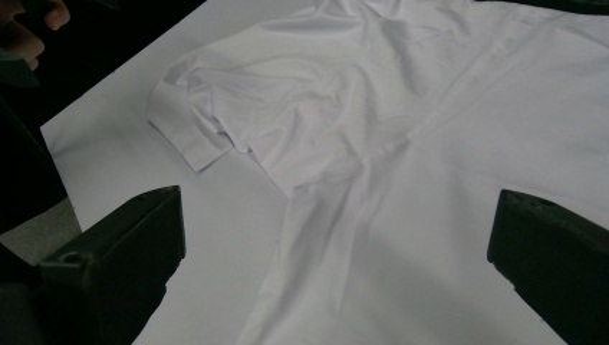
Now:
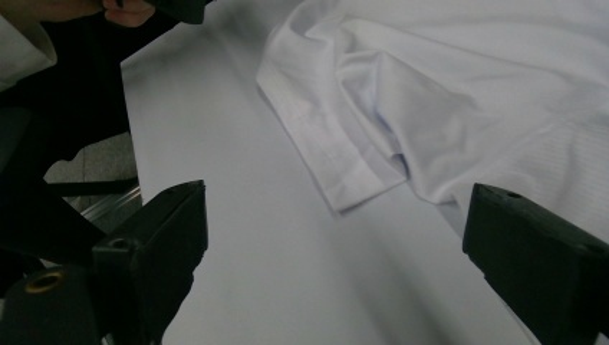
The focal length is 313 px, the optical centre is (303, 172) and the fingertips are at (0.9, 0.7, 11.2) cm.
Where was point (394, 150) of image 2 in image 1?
[218, 130]
